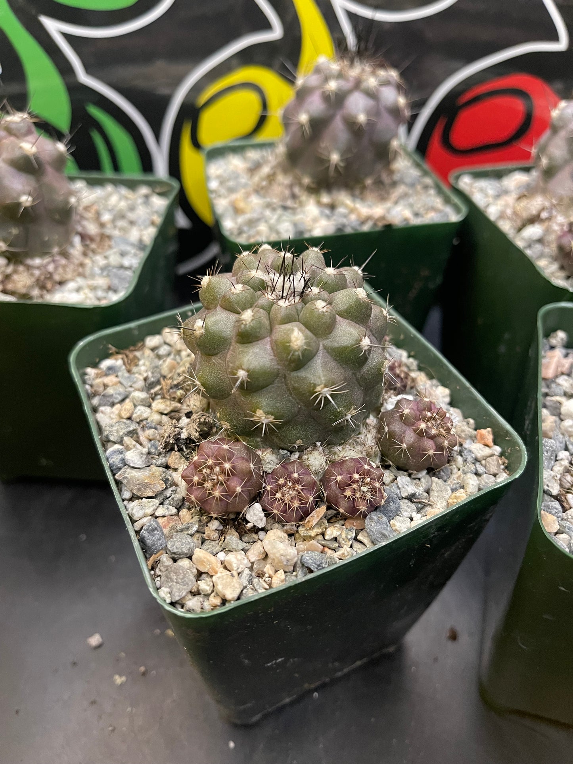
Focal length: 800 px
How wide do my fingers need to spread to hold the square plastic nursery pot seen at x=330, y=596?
90 mm
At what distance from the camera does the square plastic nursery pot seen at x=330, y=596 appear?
172 mm
